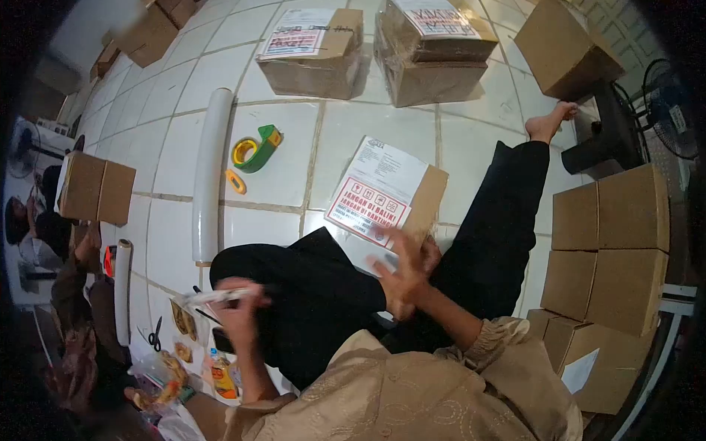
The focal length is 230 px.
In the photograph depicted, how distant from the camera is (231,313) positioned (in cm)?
26.6

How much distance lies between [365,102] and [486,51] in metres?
0.352

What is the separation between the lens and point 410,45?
0.344 meters

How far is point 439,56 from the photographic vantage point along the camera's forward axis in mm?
368

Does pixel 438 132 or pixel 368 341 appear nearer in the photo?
pixel 368 341

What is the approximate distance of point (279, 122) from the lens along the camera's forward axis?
0.570 meters

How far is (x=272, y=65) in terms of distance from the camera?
0.440 meters

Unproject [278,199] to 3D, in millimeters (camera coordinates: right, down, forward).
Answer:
(-195, -56, 583)

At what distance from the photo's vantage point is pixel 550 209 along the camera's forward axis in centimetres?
51.6

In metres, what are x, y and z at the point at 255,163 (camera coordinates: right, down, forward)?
(-0.253, -0.146, 0.543)

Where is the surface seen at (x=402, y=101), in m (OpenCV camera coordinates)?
(0.129, -0.309, 0.530)

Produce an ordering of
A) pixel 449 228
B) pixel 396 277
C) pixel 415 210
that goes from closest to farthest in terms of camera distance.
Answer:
pixel 396 277 → pixel 415 210 → pixel 449 228

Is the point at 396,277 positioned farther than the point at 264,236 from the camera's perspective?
No

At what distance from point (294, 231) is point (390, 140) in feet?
1.080

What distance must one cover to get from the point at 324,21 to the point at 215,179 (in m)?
0.510

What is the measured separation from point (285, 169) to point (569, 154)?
90.4cm

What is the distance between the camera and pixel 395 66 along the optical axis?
1.377 ft

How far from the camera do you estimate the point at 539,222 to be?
19.54 inches

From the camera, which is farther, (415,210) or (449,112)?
(449,112)

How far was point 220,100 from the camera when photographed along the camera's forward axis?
52.9cm

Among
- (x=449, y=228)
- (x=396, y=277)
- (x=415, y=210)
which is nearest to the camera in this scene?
(x=396, y=277)

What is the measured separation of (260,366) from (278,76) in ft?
2.079

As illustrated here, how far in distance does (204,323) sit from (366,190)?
23.51 inches
